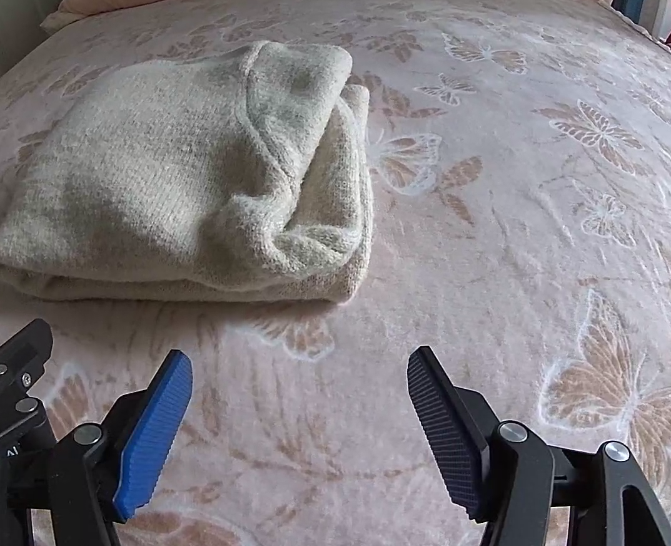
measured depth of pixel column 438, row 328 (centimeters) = 20.2
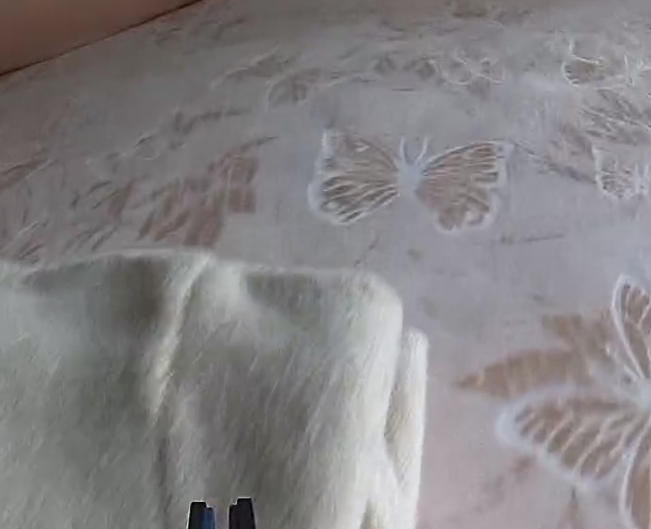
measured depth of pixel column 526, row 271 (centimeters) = 28.2
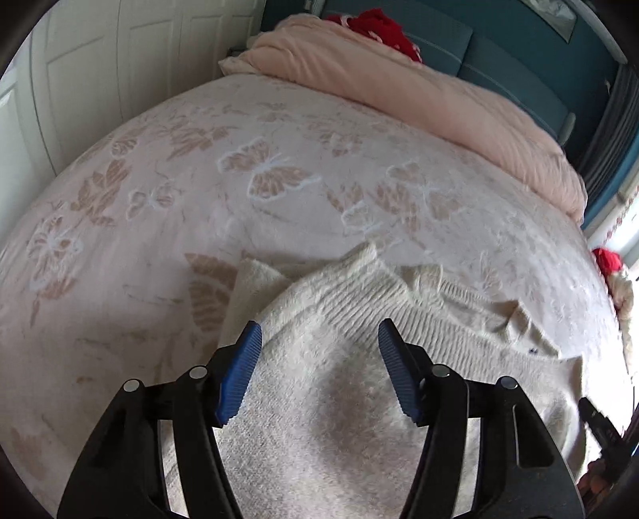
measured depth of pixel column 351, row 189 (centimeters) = 30.8
